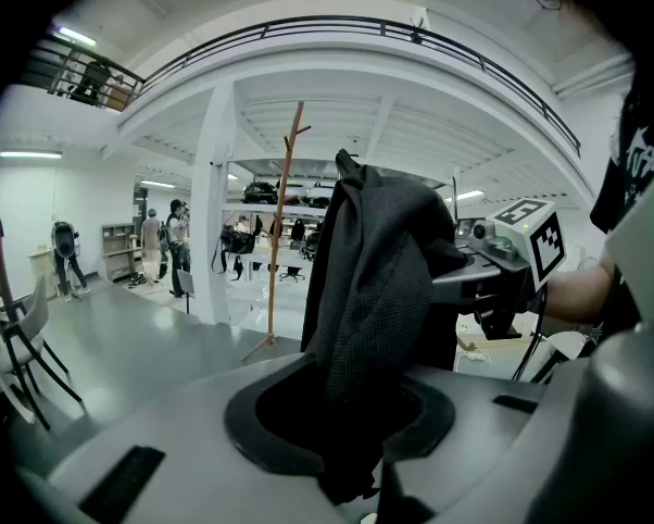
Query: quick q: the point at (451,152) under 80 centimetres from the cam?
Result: No
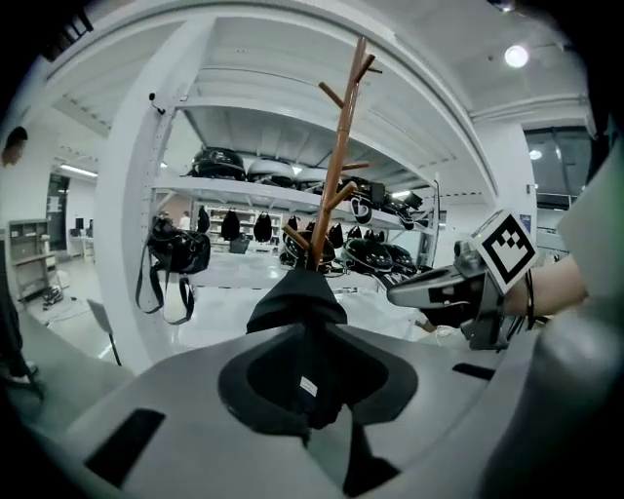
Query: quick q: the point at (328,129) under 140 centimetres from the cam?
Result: Yes
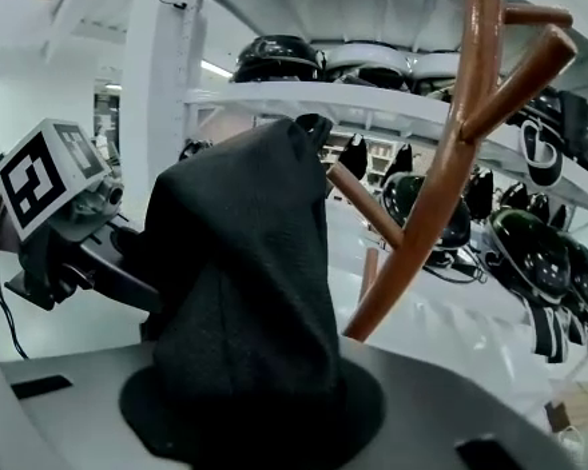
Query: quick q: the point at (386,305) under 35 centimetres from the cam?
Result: Yes
